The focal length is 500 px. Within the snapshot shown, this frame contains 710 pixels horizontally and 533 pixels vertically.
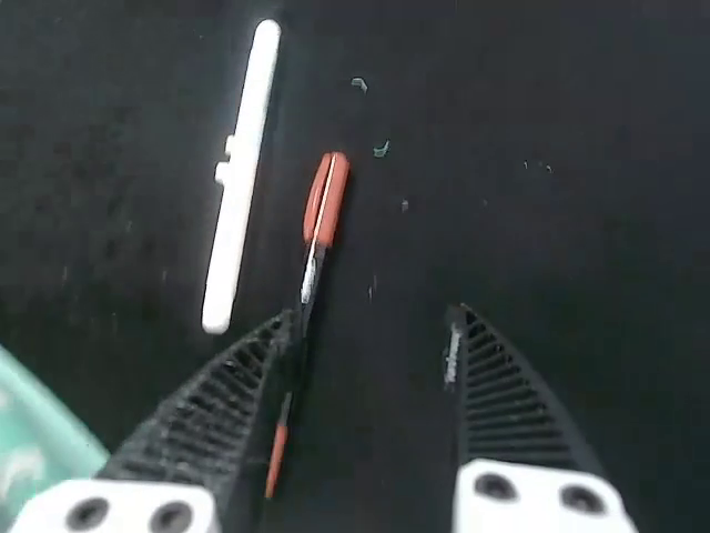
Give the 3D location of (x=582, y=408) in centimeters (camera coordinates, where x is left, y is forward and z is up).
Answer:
(-10.0, 21.5, -6.3)

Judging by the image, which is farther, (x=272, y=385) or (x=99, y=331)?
(x=99, y=331)

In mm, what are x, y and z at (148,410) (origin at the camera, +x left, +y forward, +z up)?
(83, 209, -63)

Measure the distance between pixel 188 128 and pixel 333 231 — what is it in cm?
8.5

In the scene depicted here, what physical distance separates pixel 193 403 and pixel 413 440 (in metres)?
0.136

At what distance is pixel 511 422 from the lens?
0.094 m

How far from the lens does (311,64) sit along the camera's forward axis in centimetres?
24.4

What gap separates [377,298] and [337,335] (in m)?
0.024

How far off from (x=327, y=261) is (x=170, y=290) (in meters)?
0.070

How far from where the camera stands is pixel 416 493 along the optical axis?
0.206 m

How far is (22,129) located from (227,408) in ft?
0.678

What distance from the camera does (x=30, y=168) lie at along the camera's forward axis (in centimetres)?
22.9

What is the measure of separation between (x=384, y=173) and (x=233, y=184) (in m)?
0.069

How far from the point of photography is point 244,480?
8.5cm

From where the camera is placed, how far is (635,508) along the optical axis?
0.207m

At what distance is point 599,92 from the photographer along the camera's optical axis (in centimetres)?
24.3

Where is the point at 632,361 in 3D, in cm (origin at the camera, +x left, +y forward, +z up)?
(-12.3, 21.9, -4.4)

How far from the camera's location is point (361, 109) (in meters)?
0.239

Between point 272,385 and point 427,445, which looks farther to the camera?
point 427,445

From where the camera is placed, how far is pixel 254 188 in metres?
0.230

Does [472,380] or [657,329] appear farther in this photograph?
[657,329]
